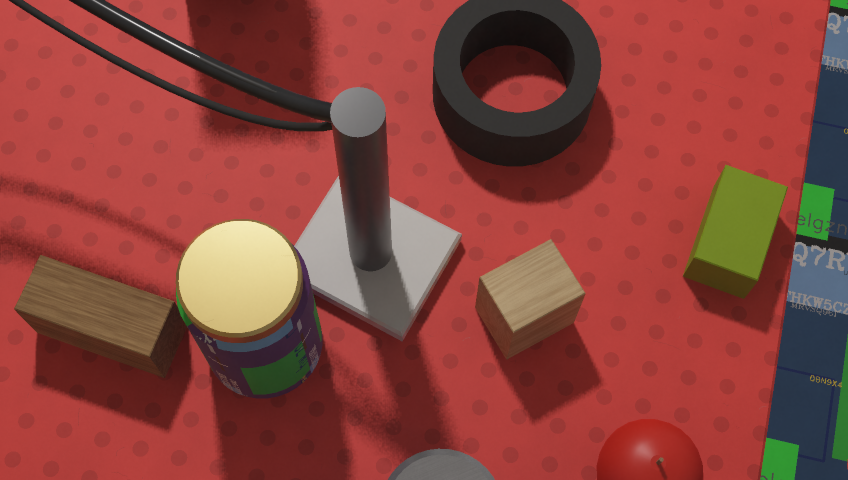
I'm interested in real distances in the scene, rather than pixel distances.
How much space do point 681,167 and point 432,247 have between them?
7.16 inches

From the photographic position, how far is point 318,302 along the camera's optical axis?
0.84 metres

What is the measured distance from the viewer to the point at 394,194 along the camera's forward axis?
868mm

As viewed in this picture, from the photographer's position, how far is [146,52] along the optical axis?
2.967 ft

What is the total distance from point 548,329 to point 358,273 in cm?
12.7

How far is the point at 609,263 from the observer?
0.85 m

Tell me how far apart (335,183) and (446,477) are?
0.25m

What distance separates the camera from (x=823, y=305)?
5.816ft

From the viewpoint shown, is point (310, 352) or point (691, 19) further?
point (691, 19)

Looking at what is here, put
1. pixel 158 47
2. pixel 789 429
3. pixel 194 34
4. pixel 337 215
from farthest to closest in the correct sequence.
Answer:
pixel 789 429 → pixel 194 34 → pixel 337 215 → pixel 158 47

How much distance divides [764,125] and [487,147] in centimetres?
19.6

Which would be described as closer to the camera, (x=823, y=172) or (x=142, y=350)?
(x=142, y=350)

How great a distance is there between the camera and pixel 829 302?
1774 mm

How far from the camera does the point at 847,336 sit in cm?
175.8

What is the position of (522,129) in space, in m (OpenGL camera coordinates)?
(0.064, 0.071, -0.833)

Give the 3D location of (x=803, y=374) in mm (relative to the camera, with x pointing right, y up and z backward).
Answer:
(512, -181, -1739)

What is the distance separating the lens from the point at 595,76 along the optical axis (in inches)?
33.32
